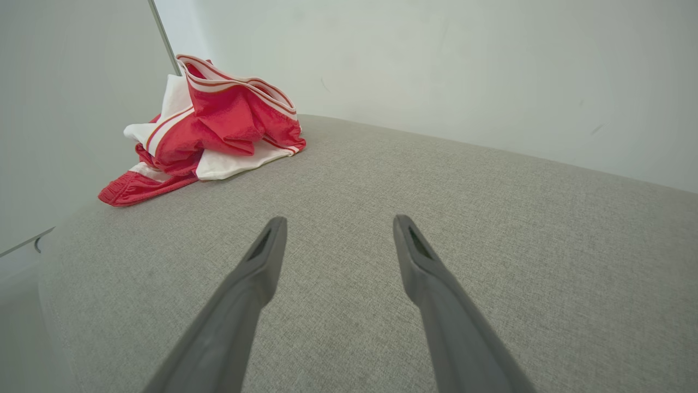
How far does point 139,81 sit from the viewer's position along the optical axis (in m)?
0.82

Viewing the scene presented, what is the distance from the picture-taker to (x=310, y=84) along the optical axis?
0.74 m

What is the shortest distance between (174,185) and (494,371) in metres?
0.39

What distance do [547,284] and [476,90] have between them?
1.453 ft

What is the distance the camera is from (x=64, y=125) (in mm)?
716

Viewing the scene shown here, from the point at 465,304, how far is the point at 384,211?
18.2 centimetres

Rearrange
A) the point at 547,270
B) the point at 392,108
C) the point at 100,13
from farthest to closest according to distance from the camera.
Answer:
the point at 100,13 > the point at 392,108 > the point at 547,270

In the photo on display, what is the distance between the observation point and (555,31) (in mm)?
382

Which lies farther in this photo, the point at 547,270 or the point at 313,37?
the point at 313,37

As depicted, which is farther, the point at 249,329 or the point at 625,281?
the point at 625,281

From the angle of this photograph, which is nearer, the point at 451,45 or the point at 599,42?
the point at 599,42

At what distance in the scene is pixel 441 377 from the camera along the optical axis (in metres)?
0.06

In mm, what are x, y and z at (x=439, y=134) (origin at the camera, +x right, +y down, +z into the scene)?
(197, -182, 583)

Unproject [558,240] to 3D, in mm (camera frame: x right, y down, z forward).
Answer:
(157, 18, 197)

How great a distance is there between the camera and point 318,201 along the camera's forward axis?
0.28m

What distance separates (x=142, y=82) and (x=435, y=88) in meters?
0.91

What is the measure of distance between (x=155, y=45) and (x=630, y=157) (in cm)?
123.1

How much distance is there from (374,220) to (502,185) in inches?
5.35

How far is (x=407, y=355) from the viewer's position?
152 mm

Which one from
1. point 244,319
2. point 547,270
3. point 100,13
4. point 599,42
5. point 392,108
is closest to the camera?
point 244,319

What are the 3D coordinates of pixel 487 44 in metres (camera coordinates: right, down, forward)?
(0.236, -0.296, 0.446)

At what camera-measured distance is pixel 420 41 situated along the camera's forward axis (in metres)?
0.51

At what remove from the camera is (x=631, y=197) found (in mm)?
232
